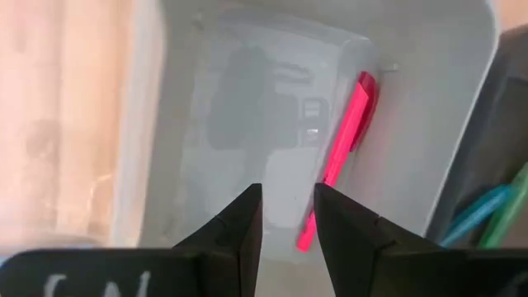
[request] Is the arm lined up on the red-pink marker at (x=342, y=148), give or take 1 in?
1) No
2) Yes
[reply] 1) No
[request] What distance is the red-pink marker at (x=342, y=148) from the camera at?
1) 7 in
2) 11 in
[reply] 1) 7 in
